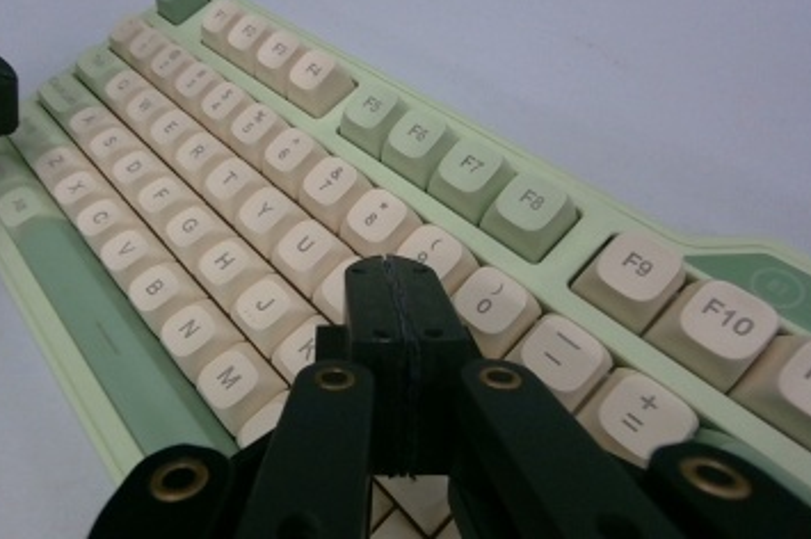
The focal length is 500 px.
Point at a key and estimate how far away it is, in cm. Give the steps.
Pixel: (713, 330)
Opposite edges: (688, 365), (741, 288)
Size in pixels = √((741 − 688)² + (365 − 288)²) = 93 px
Actual size ≈ 1.9 cm
Depth = focal length × actual size ÷ size in pixels = 500 × 1.9 ÷ 93 = 10.2 cm
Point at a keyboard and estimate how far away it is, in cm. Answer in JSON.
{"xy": [220, 163], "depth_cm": 16.2}
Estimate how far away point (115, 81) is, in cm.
19.6
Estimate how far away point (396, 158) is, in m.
0.145
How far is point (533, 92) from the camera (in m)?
0.195
